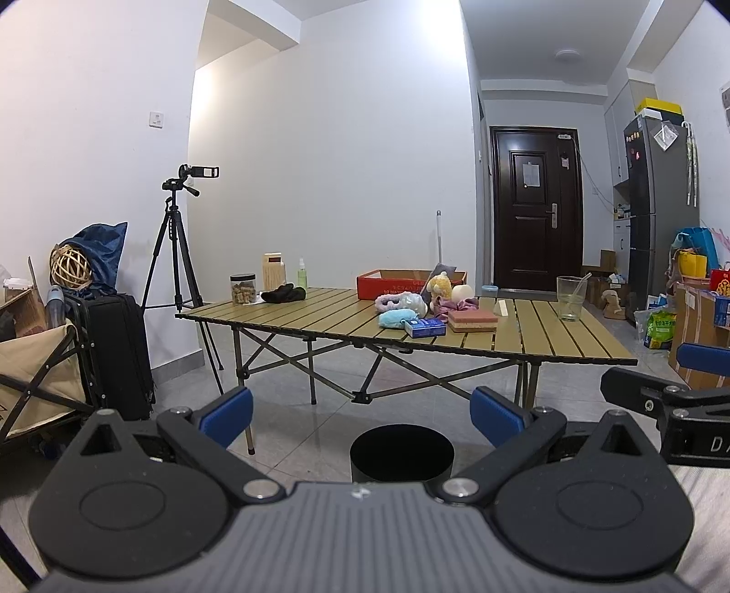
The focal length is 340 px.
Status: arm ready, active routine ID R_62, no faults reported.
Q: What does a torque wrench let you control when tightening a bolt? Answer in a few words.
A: How tightly it is turned
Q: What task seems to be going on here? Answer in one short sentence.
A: The gripper is open and empty in front of a cluttered table, so no particular task is clear yet.
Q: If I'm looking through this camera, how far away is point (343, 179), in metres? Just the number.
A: 2.38
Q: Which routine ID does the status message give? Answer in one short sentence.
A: The active routine ID is R_62.
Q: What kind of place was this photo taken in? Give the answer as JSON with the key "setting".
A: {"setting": "indoor room with white walls and a tiled floor"}
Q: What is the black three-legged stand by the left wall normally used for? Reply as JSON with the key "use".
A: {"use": "holding a camera or phone steady"}
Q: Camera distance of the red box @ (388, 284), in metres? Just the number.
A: 1.04
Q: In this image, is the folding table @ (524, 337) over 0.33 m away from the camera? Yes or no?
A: Yes.
